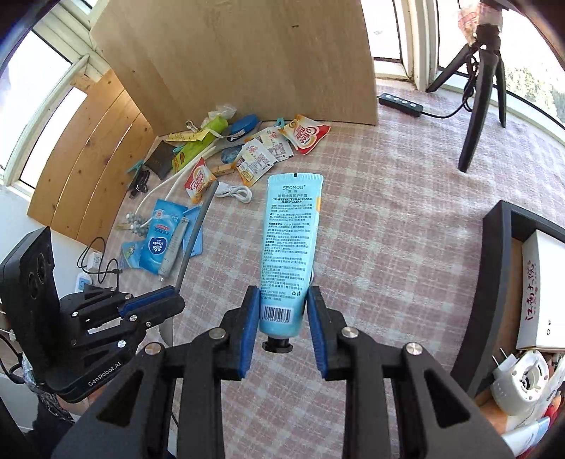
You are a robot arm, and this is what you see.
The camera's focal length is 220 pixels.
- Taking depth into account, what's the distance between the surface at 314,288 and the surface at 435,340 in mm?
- 154mm.
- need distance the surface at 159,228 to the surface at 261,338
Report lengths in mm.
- 241mm.
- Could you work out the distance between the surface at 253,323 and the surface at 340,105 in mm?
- 281mm.
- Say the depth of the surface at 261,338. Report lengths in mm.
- 222mm.
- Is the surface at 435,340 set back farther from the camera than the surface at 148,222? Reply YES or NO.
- NO.
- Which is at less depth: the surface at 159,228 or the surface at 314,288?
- The surface at 314,288.
